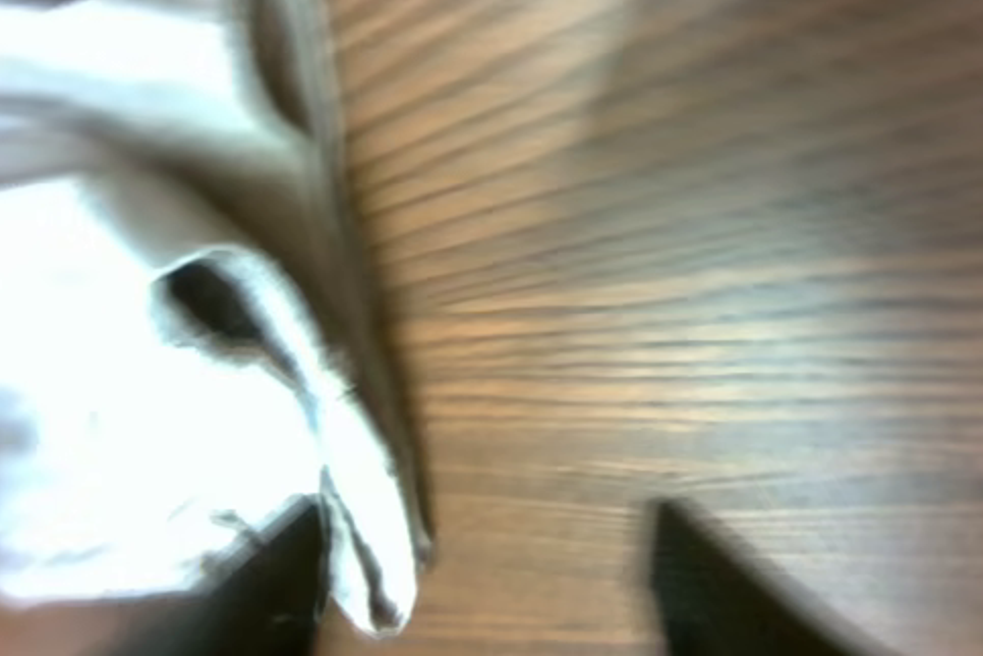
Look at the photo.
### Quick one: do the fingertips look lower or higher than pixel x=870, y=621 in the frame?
higher

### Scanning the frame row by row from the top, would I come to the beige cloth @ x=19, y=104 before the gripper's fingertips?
yes

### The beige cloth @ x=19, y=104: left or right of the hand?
left

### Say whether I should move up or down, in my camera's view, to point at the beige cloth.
up

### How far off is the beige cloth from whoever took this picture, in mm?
215

